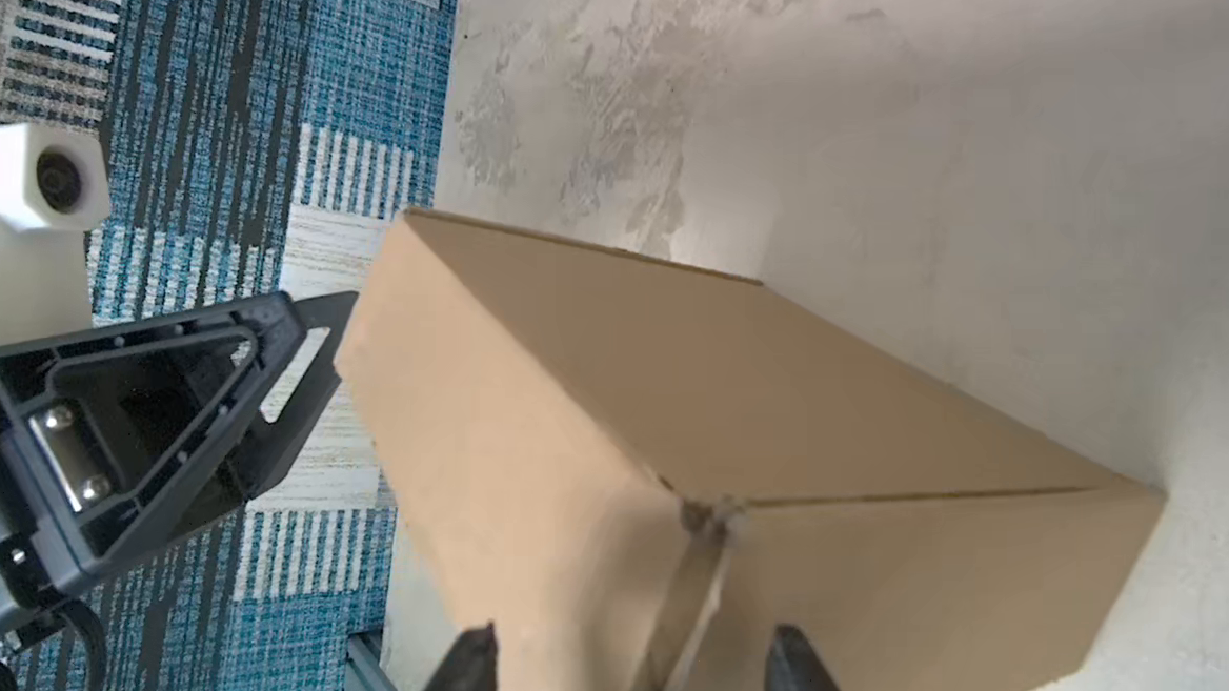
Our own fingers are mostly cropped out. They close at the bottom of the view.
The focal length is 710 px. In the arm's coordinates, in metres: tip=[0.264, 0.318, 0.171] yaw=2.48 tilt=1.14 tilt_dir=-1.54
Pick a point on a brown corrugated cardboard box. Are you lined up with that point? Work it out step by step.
Brown corrugated cardboard box: at (670, 469)
Going straight down, the gripper lands at: (630, 673)
Gap right in the picture ≈ 0.006 m
Gap up in the picture ≈ 0.025 m
Picture right, in the arm's axes = (cos(yaw), sin(yaw)) = (cos(2.48), sin(2.48)) = (-0.789, 0.614)
Picture up, in the arm's axes = (-sin(yaw), cos(yaw)) = (-0.614, -0.789)
Move = gap right × picture right + gap up × picture up = 0.006 × (-0.789, 0.614) + 0.025 × (-0.614, -0.789) = (-0.020, -0.016) m
New position = tip + move = (0.264, 0.318) + (-0.020, -0.016) = (0.244, 0.302) m
Distance to move = √((-0.020)² + (-0.016)²) = 0.026 m
Lined up (within 0.02 m)? 0.026 ≥ 0.02, so no
